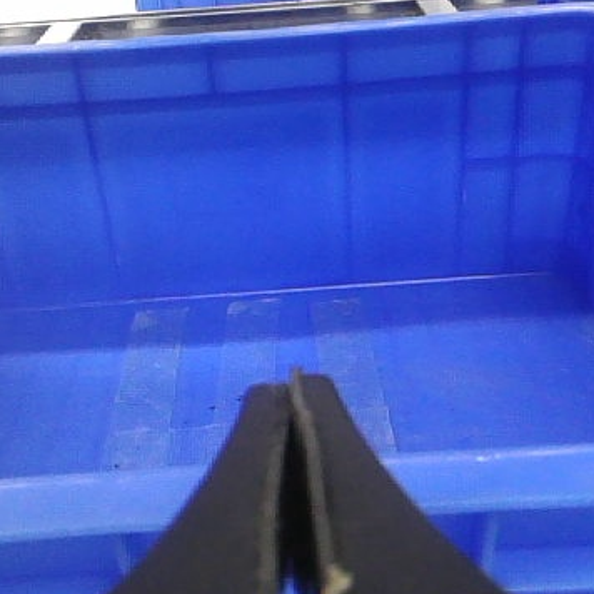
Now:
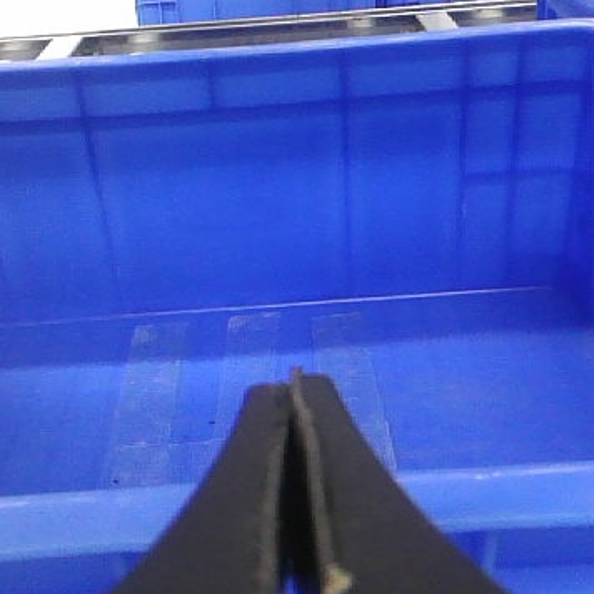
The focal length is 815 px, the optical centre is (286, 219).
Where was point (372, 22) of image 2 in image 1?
[373, 8]
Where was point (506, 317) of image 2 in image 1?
[506, 303]
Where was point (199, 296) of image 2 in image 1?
[199, 281]
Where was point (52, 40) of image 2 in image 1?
[51, 26]
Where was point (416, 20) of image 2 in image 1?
[416, 5]
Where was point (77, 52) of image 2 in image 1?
[76, 37]
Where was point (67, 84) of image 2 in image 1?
[66, 69]
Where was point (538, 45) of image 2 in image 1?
[539, 30]
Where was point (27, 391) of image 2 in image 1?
[27, 376]
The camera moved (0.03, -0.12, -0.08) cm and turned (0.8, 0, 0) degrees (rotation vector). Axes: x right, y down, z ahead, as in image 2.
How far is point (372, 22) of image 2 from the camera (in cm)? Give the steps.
Same point in image 1: (373, 8)
Lens distortion: small
Without the rotation = (373, 8) rotated by (-0.8, 0, 0) degrees = (373, 20)
Shift in y = 20 - 22 = -2 px, too small to triangulate
Depth by eye ≈ 98.4 cm
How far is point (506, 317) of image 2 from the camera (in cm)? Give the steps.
Same point in image 1: (506, 303)
Lens distortion: small
Without the rotation = (506, 303) rotated by (-0.8, 0, 0) degrees = (506, 315)
Shift in y = 315 - 317 = -2 px, too small to triangulate
Depth by eye ≈ 44.9 cm
